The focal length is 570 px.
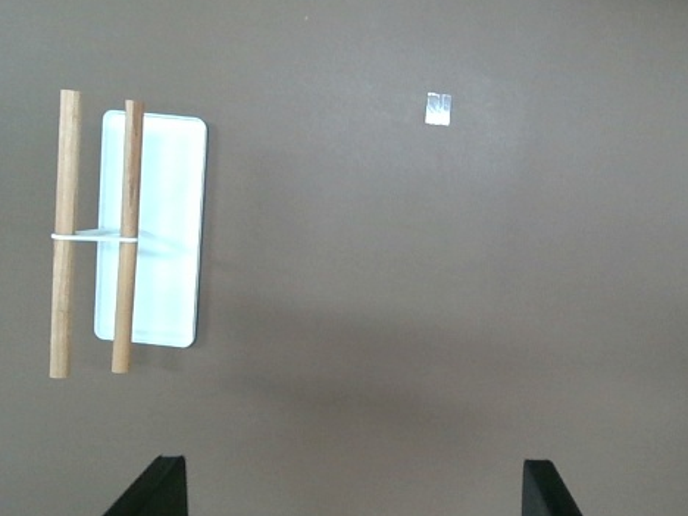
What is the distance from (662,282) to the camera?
1.844ft

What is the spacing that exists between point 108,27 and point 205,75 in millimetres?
110

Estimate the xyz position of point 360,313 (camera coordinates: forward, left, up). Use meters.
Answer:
(0.599, -0.019, -0.058)

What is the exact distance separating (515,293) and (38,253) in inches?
19.82

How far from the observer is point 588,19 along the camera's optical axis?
21.38 inches

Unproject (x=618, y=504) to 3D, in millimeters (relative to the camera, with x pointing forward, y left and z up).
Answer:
(591, -297, -268)

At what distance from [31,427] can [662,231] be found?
706mm

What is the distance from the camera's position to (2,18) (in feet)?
1.988

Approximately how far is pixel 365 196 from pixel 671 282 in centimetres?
32.9

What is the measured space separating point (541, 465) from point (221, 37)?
1.807 feet

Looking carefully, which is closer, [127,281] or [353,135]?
[127,281]

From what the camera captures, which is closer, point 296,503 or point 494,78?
point 494,78

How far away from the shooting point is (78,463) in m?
0.651

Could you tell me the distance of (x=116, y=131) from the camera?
603 mm

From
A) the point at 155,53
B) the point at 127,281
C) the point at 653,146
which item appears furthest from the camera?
the point at 155,53

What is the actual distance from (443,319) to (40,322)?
431mm

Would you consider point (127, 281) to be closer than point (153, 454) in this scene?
Yes

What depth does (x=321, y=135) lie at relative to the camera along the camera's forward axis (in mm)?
584

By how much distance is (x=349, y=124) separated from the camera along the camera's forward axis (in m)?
0.580

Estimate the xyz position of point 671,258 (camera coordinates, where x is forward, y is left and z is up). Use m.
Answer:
(0.558, -0.337, 0.000)

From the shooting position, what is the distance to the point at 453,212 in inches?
22.75

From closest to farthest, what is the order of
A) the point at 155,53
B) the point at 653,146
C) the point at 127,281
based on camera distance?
the point at 127,281
the point at 653,146
the point at 155,53

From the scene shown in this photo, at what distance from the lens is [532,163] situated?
56.4 centimetres
